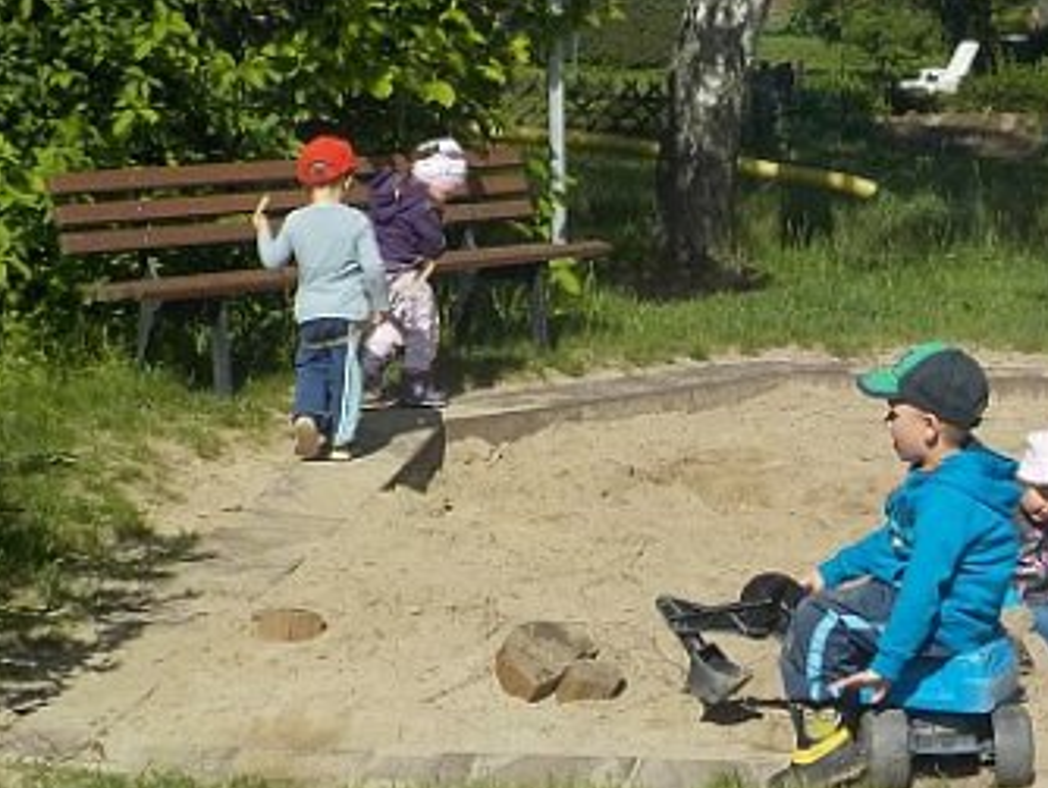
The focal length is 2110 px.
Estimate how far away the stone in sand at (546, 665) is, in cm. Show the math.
Edge pixels: (505, 694), (577, 628)
True span: about 29.7 cm
Apparent span = sqrt((577 - 505)^2 + (694 - 628)^2) = 98 px
Distance from the camera = focal length * true span / apparent span = 2110 * 29.7 / 98 = 639.5 cm
